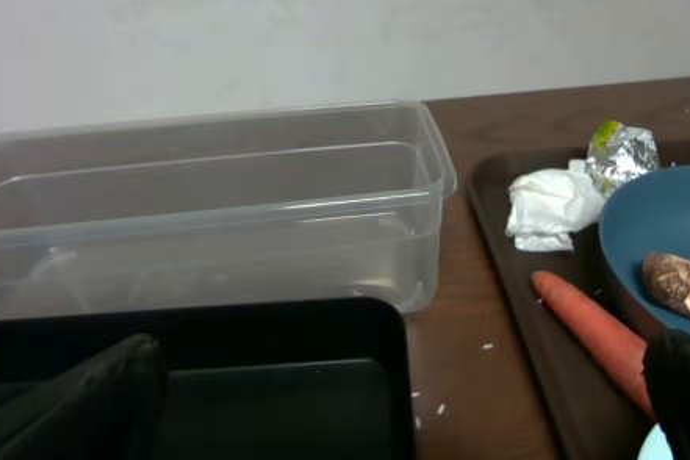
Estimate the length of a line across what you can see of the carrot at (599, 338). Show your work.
Actual size ≈ 2.3 cm
Opposite edges: (588, 349), (619, 322)
Size in pixels = √((619 - 588)² + (349 - 322)²) = 41 px
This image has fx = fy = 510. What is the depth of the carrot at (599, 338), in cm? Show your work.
Depth = focal length × actual size / size in pixels = 510 × 2.3 / 41 = 28.6 cm
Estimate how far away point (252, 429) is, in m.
0.260
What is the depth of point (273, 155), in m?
0.383
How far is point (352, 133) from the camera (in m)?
0.382
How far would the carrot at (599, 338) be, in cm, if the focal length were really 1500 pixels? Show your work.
Depth = focal length × actual size / size in pixels = 1500 × 2.3 / 41 = 84.1 cm
